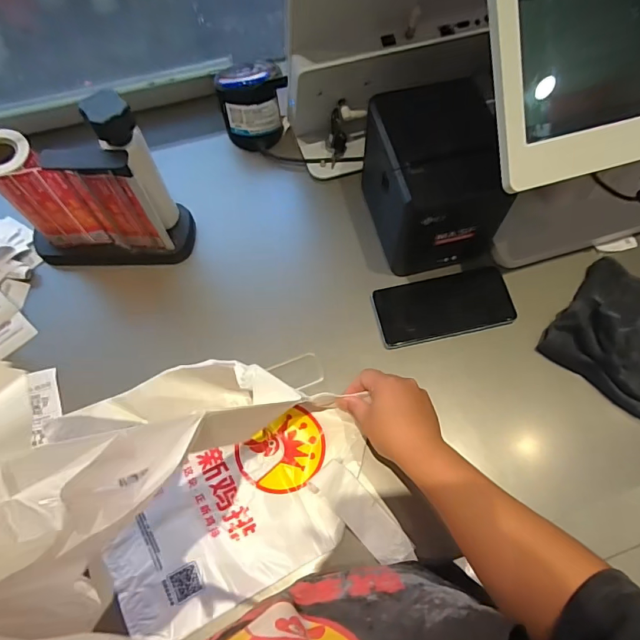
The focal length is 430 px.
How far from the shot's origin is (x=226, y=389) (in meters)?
0.467

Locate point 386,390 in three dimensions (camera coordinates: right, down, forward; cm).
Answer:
(6.3, 6.8, 39.7)

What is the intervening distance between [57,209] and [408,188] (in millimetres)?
365

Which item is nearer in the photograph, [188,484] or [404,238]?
[188,484]

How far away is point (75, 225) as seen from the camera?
1.709 ft

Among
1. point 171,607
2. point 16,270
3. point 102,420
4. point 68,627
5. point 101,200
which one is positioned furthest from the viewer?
point 16,270

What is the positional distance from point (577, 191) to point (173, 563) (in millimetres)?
624

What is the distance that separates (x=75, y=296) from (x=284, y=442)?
32.6cm

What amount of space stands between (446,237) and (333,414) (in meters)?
0.230

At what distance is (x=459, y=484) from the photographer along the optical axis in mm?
332

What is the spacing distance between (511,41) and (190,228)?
0.383 metres

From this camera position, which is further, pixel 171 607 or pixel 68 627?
pixel 171 607

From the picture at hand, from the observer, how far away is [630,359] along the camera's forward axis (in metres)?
0.467

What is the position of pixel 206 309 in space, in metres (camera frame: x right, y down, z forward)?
(-0.175, -0.009, 0.703)

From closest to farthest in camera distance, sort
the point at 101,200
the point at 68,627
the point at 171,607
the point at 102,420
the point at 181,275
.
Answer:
1. the point at 68,627
2. the point at 171,607
3. the point at 102,420
4. the point at 101,200
5. the point at 181,275

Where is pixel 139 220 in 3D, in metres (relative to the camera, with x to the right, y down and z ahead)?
(-0.191, -0.100, 0.501)

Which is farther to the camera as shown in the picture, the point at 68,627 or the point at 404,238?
the point at 404,238

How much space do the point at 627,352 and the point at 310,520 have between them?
399 millimetres

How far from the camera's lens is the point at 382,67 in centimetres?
56.2

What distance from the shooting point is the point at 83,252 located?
1.876 feet

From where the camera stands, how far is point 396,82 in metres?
0.568

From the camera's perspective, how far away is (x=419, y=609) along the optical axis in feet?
0.833

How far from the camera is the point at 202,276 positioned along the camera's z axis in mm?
697
